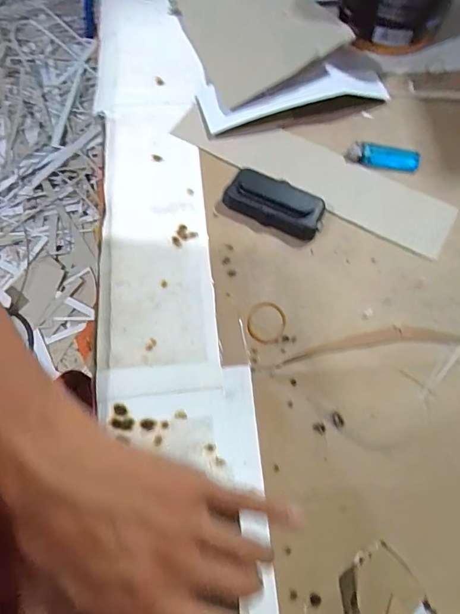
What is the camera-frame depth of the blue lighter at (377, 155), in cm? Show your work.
Edges: (346, 151), (419, 164)
True span parallel to the image plane: about 8.6 cm
Span in the image = sqrt((419 - 346)^2 + (164 - 151)^2) = 74 px
Focal length: about 420 px
Depth = focal length * true span / span in the image = 420 * 8.6 / 74 = 48.8 cm
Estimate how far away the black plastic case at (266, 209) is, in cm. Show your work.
Edges: (227, 186), (320, 223)
True span parallel to the image plane: about 10.7 cm
Span in the image = sqrt((320 - 227)^2 + (223 - 186)^2) = 100 px
Depth = focal length * true span / span in the image = 420 * 10.7 / 100 = 44.9 cm
